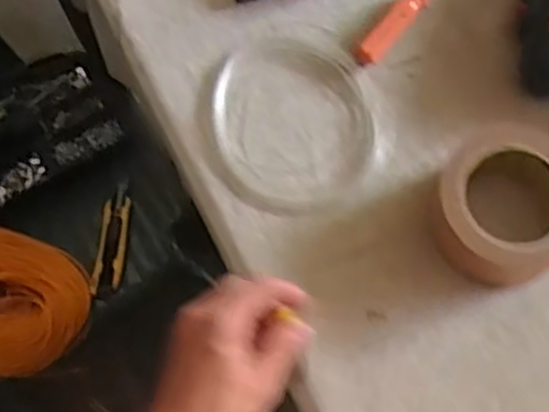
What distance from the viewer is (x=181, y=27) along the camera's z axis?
25.37 inches

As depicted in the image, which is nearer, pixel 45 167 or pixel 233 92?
pixel 233 92

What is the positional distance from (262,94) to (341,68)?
0.071 meters

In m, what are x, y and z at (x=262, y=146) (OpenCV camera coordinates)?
(-0.010, -0.048, 0.600)

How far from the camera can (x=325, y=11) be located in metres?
0.648

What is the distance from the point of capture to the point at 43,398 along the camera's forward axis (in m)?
1.231

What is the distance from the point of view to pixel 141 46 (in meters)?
0.637

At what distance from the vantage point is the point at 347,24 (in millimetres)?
642

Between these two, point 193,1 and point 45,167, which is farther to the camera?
point 45,167

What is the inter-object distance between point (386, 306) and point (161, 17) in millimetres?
314

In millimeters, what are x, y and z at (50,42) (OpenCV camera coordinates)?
(-474, -347, 1583)

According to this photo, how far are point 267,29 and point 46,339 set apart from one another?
0.454 metres

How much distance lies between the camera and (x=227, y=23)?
64.2cm

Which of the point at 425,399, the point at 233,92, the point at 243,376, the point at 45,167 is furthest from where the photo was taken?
the point at 45,167

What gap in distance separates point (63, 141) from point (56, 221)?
0.375ft

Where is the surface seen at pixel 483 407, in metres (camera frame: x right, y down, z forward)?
(0.150, 0.144, 0.529)

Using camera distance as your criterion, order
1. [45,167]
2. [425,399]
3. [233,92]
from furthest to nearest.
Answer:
[45,167] > [233,92] > [425,399]

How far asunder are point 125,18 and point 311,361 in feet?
1.094

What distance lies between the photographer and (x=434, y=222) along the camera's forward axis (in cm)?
57.1

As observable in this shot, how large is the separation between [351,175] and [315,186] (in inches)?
1.16

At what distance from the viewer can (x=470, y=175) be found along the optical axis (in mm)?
544

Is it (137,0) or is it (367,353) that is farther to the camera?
(137,0)

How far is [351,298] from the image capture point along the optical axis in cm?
55.4
